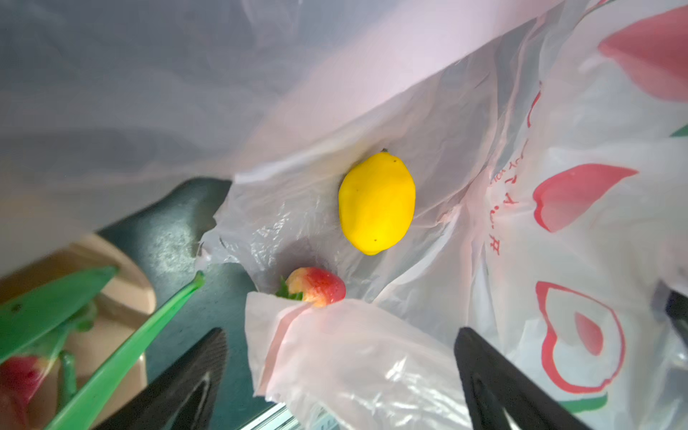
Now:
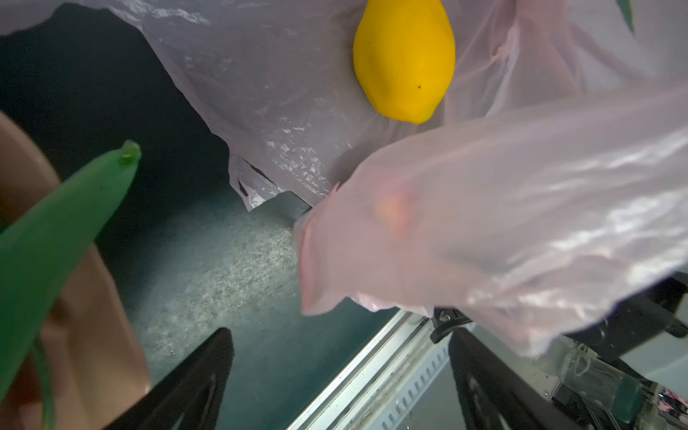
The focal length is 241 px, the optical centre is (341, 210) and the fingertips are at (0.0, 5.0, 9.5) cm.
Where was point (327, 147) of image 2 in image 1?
[294, 238]
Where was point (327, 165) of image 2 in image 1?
[282, 246]
